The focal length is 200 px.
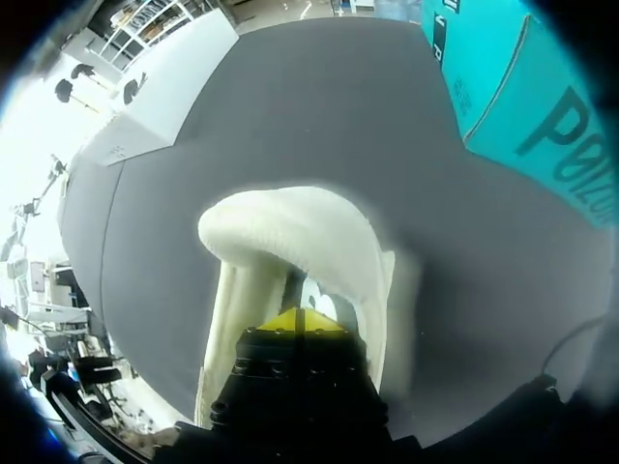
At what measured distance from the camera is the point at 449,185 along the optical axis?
5.27 inches

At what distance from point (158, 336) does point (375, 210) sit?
293 mm

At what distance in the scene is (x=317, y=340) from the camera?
0.259 ft

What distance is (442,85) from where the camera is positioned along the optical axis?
14.3 cm

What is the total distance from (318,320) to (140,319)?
0.920 ft

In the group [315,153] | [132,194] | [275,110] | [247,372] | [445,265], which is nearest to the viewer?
[247,372]

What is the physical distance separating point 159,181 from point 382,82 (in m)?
0.307

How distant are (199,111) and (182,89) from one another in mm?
53

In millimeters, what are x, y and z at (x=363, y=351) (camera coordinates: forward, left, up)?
(74, -26, -50)

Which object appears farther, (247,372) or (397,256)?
(397,256)

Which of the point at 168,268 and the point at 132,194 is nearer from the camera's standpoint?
the point at 168,268

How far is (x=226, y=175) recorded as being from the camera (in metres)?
0.191

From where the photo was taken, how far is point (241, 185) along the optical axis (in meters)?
0.184

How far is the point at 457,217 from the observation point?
0.129 m

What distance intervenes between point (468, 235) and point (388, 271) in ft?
0.252

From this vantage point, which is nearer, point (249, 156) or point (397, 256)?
point (397, 256)

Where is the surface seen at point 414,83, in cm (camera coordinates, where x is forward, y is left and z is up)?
(15.3, -12.2, 16.5)

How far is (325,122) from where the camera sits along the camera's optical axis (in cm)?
17.1

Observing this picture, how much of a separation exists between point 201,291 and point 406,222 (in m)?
0.195

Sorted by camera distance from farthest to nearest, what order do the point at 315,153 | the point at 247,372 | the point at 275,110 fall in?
the point at 275,110 → the point at 315,153 → the point at 247,372

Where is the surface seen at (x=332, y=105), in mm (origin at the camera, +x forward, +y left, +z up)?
(172, -29, 127)

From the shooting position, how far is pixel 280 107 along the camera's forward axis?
0.188m

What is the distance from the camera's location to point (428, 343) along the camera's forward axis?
0.121m
